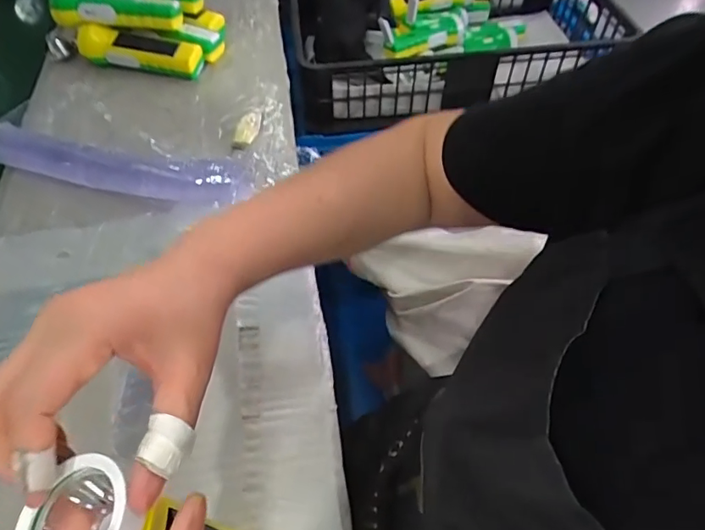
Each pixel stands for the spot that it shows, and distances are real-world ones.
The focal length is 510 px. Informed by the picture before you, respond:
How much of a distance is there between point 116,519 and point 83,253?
1.191 ft

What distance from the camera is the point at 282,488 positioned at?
14.49 inches

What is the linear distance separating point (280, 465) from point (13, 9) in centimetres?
93.1

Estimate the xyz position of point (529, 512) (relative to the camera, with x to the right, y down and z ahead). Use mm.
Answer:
(73, 102, 212)

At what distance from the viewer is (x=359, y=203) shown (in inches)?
13.11

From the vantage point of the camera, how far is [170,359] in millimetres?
233

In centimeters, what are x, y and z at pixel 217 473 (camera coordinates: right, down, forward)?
(-10.0, 15.3, 37.1)

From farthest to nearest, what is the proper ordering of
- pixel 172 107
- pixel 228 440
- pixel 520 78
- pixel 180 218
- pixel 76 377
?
1. pixel 520 78
2. pixel 172 107
3. pixel 180 218
4. pixel 228 440
5. pixel 76 377

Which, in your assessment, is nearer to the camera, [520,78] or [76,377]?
[76,377]

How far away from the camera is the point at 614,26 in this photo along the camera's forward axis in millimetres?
945

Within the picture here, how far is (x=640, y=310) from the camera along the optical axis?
0.683ft

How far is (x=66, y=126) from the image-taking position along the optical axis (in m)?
0.566

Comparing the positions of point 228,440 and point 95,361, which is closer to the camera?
point 95,361

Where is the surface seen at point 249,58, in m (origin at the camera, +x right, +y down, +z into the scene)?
(-0.142, -0.284, 0.690)

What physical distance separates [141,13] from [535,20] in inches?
33.79

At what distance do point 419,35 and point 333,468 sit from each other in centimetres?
86.5

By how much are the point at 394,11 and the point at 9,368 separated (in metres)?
1.018

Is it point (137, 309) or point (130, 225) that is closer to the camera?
point (137, 309)

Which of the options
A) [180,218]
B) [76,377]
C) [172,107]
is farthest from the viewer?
[172,107]

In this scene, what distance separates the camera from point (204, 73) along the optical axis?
0.689 m

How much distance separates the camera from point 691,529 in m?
0.171

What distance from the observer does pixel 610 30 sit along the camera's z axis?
958mm

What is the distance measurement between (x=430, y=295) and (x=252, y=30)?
0.437m
